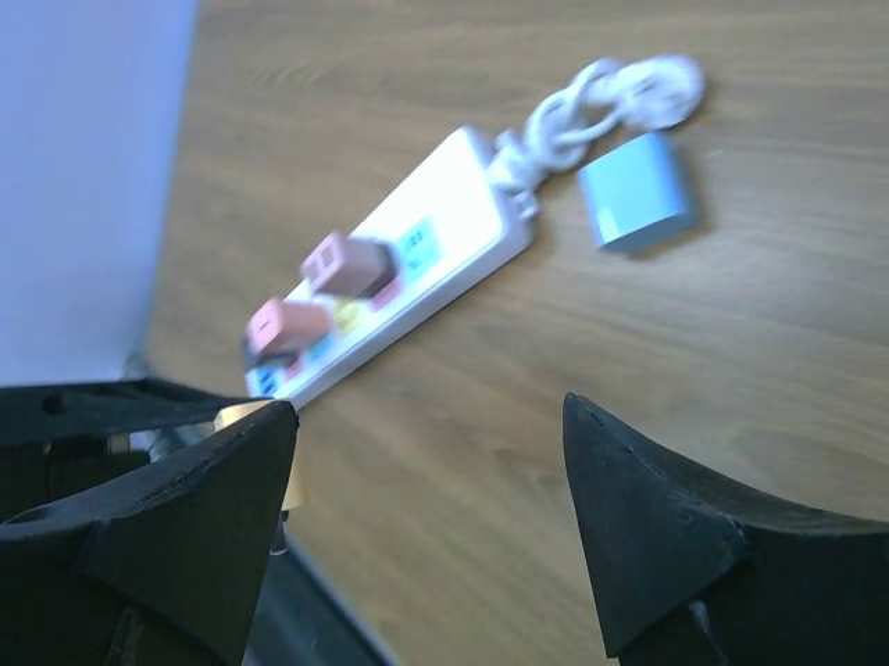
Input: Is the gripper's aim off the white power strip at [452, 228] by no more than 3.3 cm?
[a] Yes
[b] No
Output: b
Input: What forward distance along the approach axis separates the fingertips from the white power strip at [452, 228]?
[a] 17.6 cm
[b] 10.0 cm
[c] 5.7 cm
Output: a
